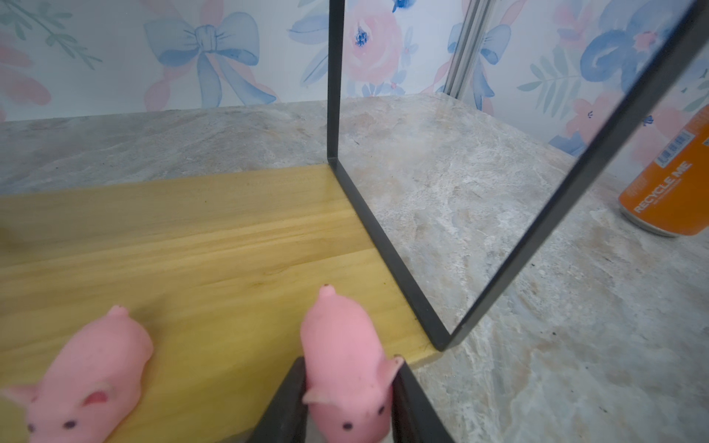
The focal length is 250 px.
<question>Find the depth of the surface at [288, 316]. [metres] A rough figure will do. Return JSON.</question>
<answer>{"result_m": 0.14}</answer>
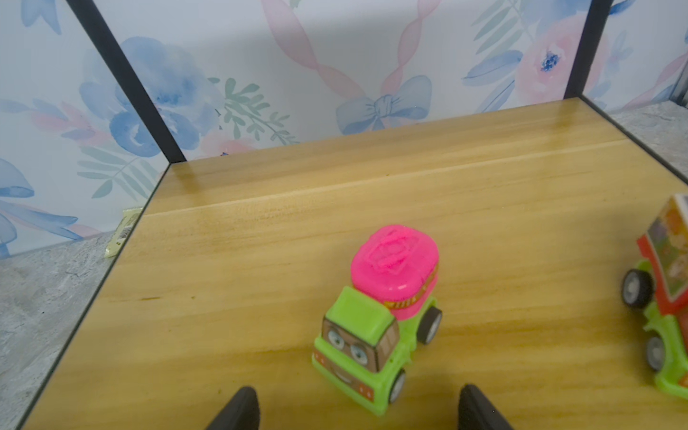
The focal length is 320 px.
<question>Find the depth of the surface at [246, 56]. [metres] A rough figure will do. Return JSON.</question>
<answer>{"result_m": 0.40}</answer>
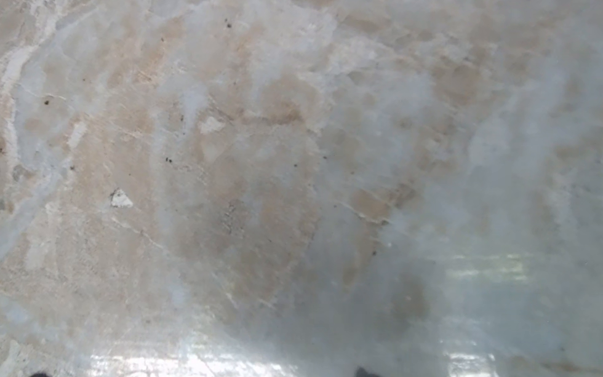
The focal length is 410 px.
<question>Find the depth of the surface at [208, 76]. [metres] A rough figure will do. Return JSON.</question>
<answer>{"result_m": 0.14}</answer>
